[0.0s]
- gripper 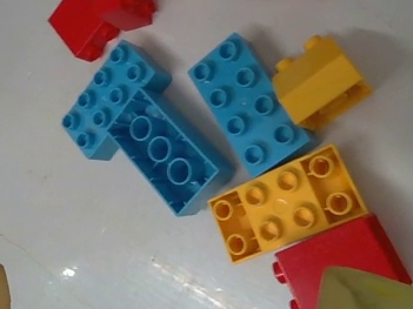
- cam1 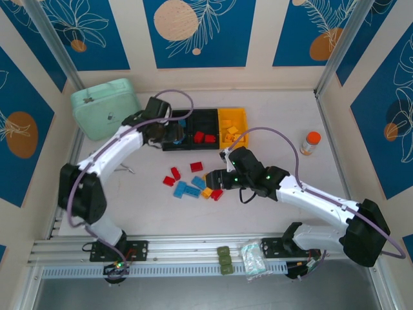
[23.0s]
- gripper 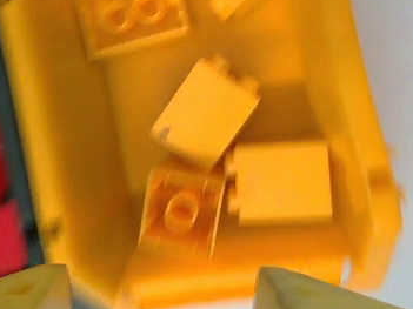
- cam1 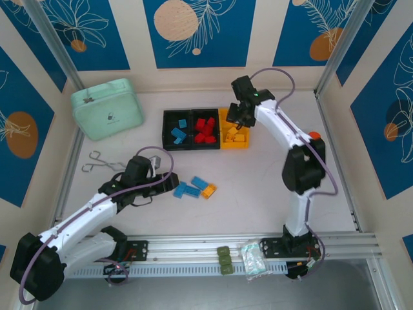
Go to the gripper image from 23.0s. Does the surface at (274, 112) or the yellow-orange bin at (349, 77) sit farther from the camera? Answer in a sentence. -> Comparing the yellow-orange bin at (349, 77) and the surface at (274, 112), the more distant object is the surface at (274, 112).
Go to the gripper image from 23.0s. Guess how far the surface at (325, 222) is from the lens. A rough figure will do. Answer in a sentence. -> Looking through the camera, the surface at (325, 222) is about 21 cm away.
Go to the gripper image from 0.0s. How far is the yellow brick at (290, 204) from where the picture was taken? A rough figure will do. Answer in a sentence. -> The estimated depth of the yellow brick at (290, 204) from the camera is 20 cm.
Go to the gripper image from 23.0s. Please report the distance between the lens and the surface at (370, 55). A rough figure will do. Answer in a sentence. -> The surface at (370, 55) appears at a camera distance of 22 cm.
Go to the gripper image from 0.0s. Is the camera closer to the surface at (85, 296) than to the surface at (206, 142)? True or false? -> False
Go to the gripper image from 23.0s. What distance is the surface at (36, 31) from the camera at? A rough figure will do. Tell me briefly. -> The depth of the surface at (36, 31) is 17 cm.
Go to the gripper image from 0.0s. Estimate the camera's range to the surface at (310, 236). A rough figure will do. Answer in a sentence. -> By my estimate, the surface at (310, 236) is 20 cm from the camera.
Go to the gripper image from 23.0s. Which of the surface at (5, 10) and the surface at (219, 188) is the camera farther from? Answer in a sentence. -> Of the surface at (5, 10) and the surface at (219, 188), the one with the larger depth is the surface at (219, 188).
